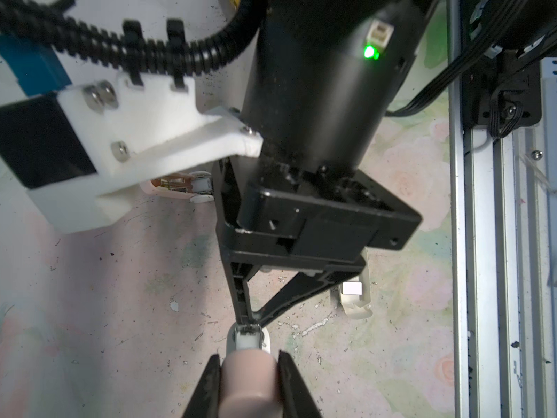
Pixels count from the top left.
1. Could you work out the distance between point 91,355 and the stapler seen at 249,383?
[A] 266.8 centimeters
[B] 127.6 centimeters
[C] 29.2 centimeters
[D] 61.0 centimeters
C
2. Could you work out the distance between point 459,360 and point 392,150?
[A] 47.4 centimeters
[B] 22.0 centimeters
B
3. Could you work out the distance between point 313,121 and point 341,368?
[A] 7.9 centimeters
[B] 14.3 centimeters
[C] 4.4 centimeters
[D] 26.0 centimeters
D
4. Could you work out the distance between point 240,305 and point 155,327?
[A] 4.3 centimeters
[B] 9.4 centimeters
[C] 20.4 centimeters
C
